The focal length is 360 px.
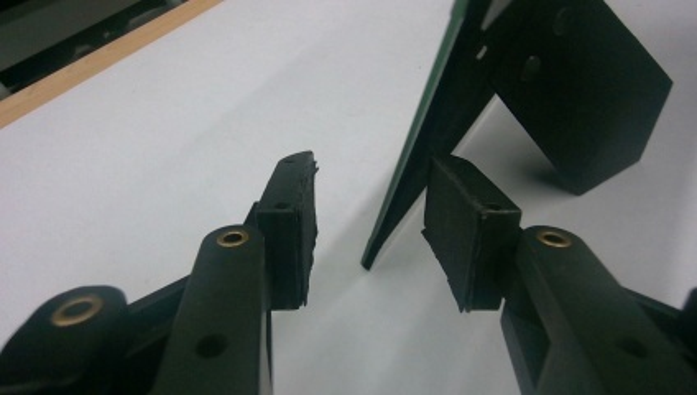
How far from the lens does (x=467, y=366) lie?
0.14 m

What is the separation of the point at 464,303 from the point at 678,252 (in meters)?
0.15

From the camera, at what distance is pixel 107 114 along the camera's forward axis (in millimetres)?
277

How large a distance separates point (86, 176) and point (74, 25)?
5.377 feet

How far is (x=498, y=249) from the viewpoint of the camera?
7.9 centimetres

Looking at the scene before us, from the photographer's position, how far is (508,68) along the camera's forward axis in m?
0.14

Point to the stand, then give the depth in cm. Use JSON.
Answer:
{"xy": [576, 91], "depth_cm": 15.4}

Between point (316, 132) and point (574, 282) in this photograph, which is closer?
point (574, 282)

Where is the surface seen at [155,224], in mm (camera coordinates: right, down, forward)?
(-111, 15, 205)

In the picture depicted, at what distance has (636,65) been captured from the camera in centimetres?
15.8

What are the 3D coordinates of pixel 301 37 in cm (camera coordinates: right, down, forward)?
(-4.3, -14.5, 32.2)

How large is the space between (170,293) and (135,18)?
196.1cm

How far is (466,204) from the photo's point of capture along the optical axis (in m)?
0.08

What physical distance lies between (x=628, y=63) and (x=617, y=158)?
0.166ft

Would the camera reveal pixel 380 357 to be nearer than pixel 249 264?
No

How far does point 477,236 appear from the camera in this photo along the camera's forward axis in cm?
7.8

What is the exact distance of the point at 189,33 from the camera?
346mm

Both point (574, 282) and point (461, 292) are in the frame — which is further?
point (461, 292)
